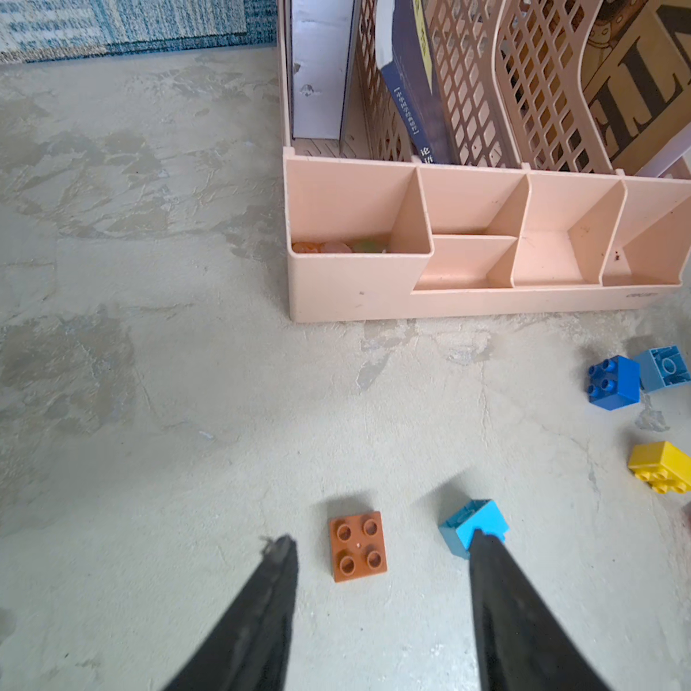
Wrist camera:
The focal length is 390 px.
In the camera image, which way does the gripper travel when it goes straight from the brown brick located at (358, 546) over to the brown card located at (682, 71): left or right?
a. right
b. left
a

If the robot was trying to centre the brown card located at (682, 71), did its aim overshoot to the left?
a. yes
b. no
a

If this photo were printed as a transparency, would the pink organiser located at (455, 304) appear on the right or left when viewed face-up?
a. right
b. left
a

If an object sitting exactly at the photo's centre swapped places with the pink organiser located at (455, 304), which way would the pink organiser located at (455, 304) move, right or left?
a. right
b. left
b

